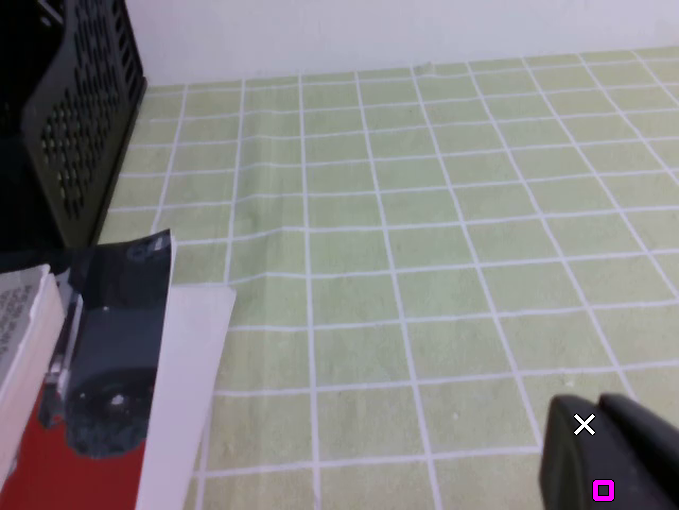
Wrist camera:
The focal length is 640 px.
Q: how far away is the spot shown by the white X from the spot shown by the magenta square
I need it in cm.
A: 1.9 cm
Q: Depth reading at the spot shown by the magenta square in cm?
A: 8.2 cm
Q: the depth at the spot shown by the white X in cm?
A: 9.9 cm
